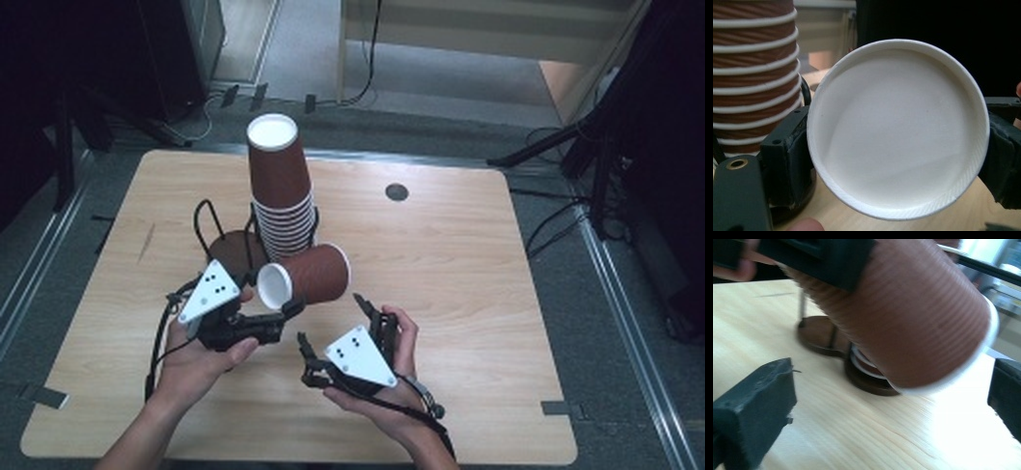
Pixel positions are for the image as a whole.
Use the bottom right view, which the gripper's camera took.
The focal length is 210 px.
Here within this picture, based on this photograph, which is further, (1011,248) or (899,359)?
(1011,248)

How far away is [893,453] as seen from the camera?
20.2 cm

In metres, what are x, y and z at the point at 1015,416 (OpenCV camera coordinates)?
(0.062, 0.026, 0.084)

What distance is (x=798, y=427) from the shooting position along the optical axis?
0.20 metres

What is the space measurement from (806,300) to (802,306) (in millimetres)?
121

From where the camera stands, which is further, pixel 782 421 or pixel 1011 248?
pixel 1011 248

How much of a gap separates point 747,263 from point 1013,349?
157.6 centimetres

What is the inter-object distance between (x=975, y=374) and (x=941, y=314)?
33.2 centimetres

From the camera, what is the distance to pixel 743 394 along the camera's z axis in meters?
0.07

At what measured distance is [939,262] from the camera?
8.8cm

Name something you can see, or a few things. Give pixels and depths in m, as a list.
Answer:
- cup (911, 321): 0.089 m

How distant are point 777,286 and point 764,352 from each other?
256mm

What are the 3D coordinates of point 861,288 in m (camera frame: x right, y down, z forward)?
(-0.002, -0.025, 0.081)

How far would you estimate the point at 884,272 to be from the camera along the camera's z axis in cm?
7.9

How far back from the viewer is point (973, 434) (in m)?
0.25

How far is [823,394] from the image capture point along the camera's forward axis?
0.797 feet

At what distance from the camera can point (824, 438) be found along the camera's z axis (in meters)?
0.20

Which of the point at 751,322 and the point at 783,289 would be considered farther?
the point at 783,289
